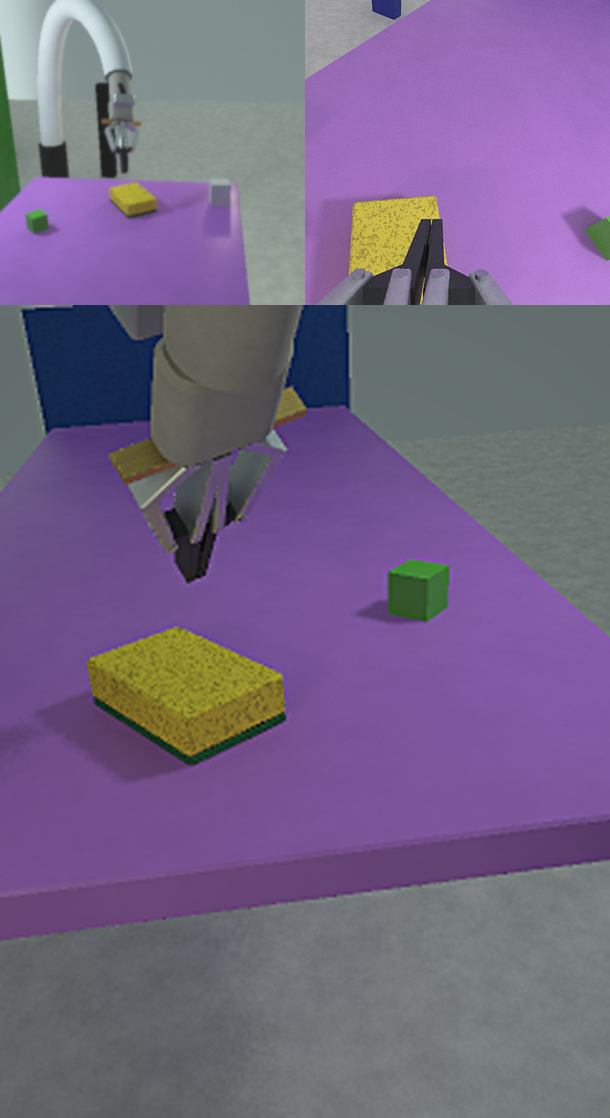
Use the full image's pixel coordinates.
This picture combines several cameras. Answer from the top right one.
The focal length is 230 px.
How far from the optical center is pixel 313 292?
18.1cm

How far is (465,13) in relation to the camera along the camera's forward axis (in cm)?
56.1

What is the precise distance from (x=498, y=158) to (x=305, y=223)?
0.223 meters

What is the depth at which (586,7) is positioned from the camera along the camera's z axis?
0.766m

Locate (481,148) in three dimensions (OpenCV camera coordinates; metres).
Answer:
(0.031, -0.005, 0.310)

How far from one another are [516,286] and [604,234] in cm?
10.8

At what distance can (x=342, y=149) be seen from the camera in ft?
0.868

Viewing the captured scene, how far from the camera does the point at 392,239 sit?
186 mm

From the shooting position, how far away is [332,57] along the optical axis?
1520 millimetres

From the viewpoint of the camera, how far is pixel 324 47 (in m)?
1.571

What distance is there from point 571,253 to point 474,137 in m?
0.171

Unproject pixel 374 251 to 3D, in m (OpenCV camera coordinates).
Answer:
(-0.065, 0.076, 0.178)

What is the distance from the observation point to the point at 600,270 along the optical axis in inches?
9.58

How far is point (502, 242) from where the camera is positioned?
0.239 metres

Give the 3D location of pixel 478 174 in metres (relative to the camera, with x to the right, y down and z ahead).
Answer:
(0.025, 0.027, 0.283)

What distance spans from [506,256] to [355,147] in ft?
0.663

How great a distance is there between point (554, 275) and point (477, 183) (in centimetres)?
11.8
